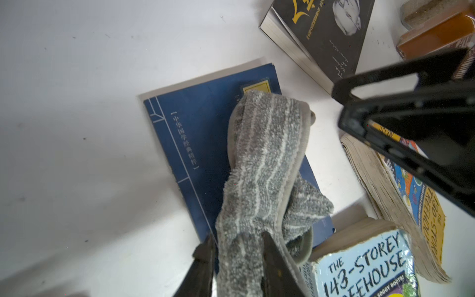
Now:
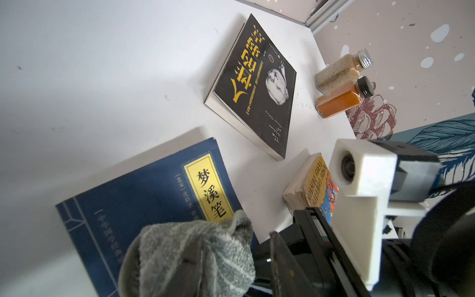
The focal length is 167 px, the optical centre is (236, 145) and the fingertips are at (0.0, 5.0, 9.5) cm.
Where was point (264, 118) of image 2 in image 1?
[326, 48]
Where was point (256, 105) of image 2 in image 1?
[319, 31]
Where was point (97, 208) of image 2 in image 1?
[172, 110]
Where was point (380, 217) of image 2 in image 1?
out of view
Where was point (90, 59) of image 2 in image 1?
out of view
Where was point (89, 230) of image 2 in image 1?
[168, 126]
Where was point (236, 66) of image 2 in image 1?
out of view
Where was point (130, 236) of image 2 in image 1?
[197, 139]
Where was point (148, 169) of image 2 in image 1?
[212, 85]
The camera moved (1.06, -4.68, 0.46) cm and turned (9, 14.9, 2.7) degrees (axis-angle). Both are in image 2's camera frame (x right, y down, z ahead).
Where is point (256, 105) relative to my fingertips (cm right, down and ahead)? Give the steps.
In image 1: (319, 31)
Lens distortion: small, but non-square pixels can throw off triangulation
Depth by eye ≈ 24.8 cm
Right of the camera ≈ 3.0 cm
Down from the camera ≈ -5.6 cm
From the fingertips = (right, down, depth) - fingertips = (3.0, -5.6, 24.8) - (0.0, 5.0, 9.5) = (3.0, -10.6, 15.3) cm
Is that point where the fingertips would close? no
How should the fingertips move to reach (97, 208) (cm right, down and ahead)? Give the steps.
In image 1: (172, 110)
Lens distortion: small, but non-square pixels can throw off triangulation
Depth by eye ≈ 12.1 cm
Right of the camera ≈ -10.2 cm
Down from the camera ≈ 4.2 cm
From the fingertips = (right, down, depth) - fingertips = (-10.2, 4.2, 12.1) - (0.0, 5.0, 9.5) = (-10.2, -0.8, 2.6) cm
Is that point where the fingertips would close? no
